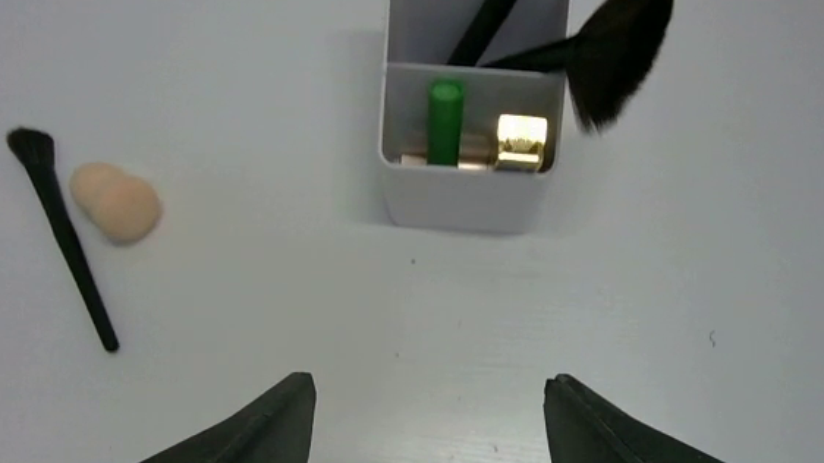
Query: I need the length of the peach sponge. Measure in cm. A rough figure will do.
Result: about 6 centimetres
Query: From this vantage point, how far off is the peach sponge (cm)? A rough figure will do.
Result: about 34 centimetres
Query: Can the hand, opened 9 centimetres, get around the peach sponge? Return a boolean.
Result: true
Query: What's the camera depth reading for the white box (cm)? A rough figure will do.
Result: about 32 centimetres
